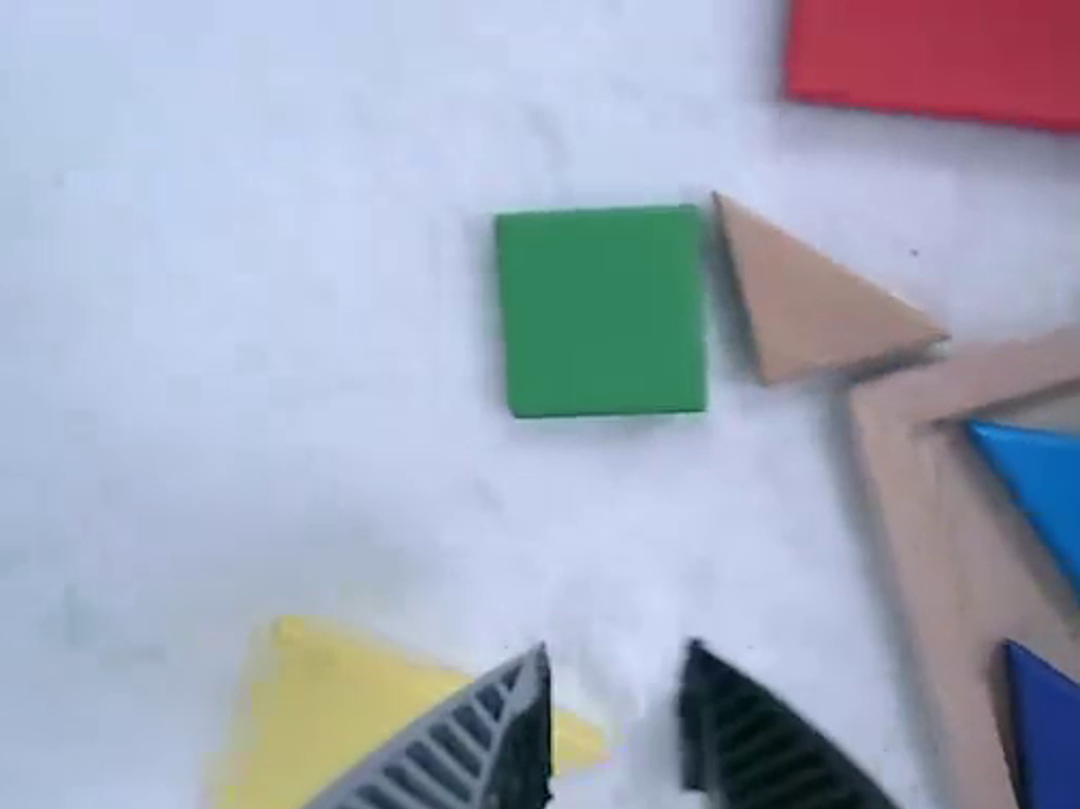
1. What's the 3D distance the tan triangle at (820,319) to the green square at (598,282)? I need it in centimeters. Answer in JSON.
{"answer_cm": 3.9}
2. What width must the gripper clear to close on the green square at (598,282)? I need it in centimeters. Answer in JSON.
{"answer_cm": 3.5}
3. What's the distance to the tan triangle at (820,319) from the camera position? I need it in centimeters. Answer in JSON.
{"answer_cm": 16.7}
